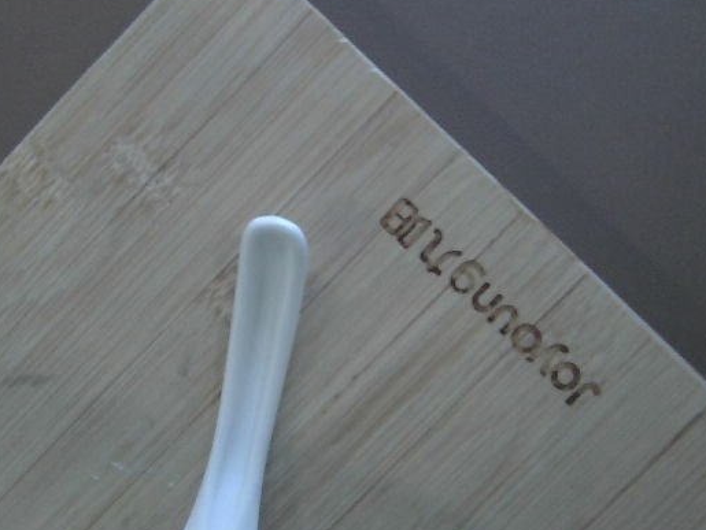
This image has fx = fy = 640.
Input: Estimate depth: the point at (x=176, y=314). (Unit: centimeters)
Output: Roughly 16.5 cm from the viewpoint.
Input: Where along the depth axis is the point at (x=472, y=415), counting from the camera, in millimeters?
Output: The camera is 163 mm from the point at (x=472, y=415).
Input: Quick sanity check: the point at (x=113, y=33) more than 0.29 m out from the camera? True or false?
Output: False.
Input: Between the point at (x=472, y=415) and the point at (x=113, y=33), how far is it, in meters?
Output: Estimated: 0.147 m.
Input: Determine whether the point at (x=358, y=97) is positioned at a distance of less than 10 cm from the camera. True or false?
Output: False.
